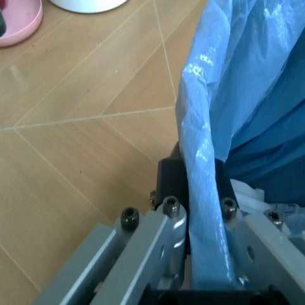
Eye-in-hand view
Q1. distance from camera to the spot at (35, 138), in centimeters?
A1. 50.2cm

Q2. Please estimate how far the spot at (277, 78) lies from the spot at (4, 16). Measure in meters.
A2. 0.755m

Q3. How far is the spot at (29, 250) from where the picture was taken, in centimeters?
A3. 40.7cm

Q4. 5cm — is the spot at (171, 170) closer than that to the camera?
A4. no

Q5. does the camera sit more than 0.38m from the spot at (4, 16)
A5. yes

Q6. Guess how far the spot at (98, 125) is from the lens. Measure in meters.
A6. 0.524m

